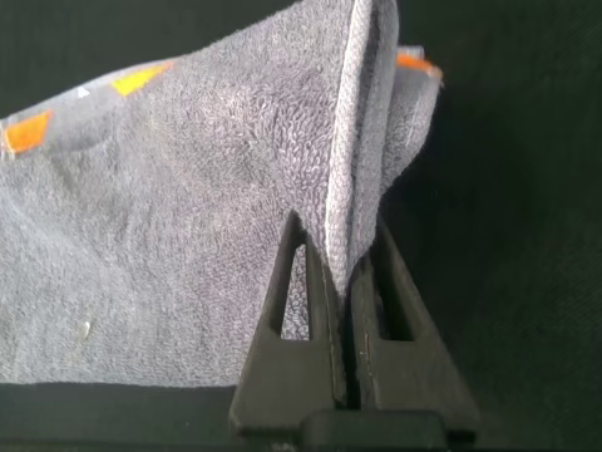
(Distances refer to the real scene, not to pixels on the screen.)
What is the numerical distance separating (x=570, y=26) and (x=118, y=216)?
25.2 cm

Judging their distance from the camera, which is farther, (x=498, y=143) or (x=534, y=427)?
(x=498, y=143)

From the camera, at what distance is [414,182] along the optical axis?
196 mm

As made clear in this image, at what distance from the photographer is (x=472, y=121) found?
0.624ft

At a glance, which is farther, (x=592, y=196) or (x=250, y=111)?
(x=592, y=196)

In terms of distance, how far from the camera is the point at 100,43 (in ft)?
0.975

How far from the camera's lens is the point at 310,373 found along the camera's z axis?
7.7 centimetres

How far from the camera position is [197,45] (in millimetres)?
262

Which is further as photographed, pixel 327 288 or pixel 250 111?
pixel 250 111

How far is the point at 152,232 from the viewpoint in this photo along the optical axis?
22.8 cm

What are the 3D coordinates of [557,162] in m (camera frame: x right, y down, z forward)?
(0.110, -0.027, 0.174)

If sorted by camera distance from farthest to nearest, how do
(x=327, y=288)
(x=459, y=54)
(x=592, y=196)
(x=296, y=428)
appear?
(x=459, y=54) > (x=592, y=196) > (x=327, y=288) > (x=296, y=428)

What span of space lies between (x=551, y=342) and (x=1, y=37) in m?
0.456

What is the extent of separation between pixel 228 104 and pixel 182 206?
79mm

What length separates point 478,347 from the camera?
0.577 feet

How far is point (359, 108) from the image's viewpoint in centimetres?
10.7

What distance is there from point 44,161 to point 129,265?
0.360 ft

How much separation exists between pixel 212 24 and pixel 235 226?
14.6 centimetres

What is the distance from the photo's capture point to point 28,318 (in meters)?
0.265

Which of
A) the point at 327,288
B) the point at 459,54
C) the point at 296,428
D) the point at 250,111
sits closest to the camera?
the point at 296,428

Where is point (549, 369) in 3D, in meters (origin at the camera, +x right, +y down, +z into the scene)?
(0.101, 0.059, 0.165)

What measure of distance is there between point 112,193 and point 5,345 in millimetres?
128

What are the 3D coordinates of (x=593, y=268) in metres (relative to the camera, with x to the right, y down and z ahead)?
(0.119, 0.017, 0.165)
